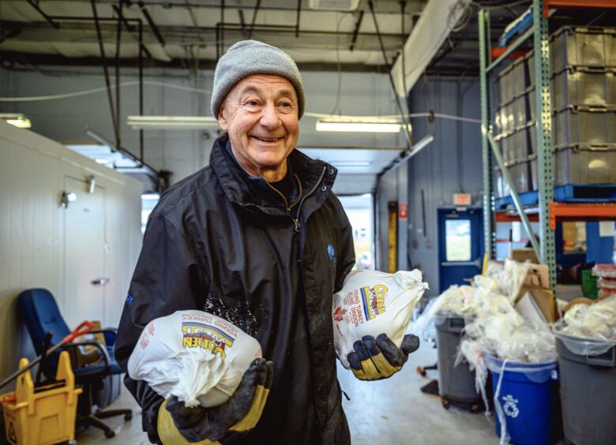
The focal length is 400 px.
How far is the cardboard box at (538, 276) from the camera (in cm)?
314.1
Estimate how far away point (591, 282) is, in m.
4.03
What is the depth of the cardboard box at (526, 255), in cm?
413.3
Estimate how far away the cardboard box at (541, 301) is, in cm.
294.3
